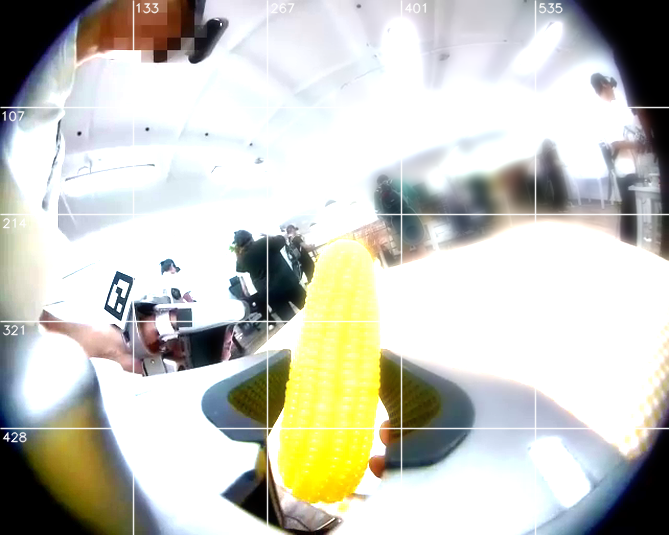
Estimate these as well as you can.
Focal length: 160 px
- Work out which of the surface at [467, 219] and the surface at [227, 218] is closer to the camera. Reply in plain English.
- Of the two, the surface at [467, 219] and the surface at [227, 218], the one nearest the camera is the surface at [467, 219].
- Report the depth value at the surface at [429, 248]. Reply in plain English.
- The surface at [429, 248] sits 3.28 metres from the camera.
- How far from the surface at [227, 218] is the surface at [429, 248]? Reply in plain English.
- Between the surface at [429, 248] and the surface at [227, 218], the distance is 4.72 metres.
